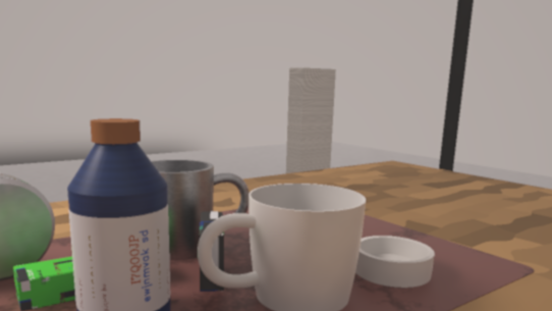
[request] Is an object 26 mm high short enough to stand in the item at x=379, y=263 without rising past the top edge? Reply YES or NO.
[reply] NO
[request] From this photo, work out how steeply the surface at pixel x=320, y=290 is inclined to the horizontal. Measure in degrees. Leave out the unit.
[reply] 83
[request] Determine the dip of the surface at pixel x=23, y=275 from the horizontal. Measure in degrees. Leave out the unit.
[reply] 2
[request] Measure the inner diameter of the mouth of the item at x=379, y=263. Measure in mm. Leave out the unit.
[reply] 60
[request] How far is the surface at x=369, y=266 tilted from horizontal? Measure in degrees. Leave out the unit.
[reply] 89
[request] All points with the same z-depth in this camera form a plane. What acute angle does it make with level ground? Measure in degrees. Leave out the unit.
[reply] 81
